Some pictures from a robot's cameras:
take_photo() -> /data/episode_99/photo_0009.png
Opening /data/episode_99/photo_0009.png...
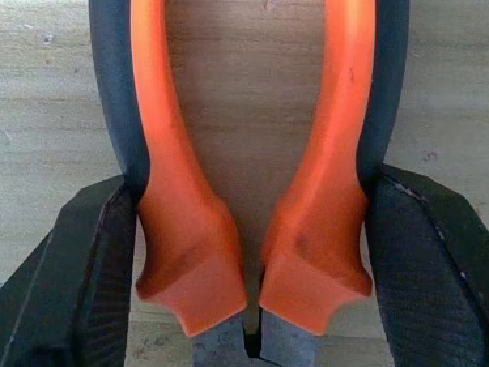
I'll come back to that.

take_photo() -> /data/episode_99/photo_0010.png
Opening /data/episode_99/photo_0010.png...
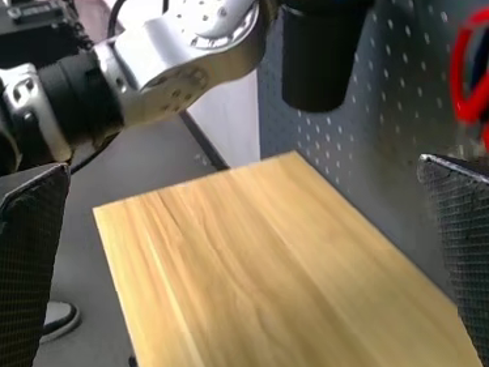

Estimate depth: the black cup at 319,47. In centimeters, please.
About 43.6 centimetres.

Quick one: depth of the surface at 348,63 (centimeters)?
About 45.0 centimetres.

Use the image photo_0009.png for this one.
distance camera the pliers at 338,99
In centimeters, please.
About 8.5 centimetres.

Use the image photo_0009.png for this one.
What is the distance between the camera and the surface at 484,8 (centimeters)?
About 10.2 centimetres.

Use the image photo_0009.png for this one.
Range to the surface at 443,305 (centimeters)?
About 7.1 centimetres.

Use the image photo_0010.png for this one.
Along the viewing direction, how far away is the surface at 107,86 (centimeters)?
About 29.8 centimetres.

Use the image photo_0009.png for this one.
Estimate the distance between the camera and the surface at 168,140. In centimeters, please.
About 8.4 centimetres.

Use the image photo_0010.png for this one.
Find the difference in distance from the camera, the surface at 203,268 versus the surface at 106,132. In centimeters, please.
About 25.9 centimetres.

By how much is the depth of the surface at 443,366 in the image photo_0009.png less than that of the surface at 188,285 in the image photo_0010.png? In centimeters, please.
47.8 centimetres.

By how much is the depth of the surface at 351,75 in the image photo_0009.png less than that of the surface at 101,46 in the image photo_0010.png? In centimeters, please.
22.2 centimetres.

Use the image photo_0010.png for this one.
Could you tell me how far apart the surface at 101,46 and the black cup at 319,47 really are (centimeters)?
About 20.2 centimetres.

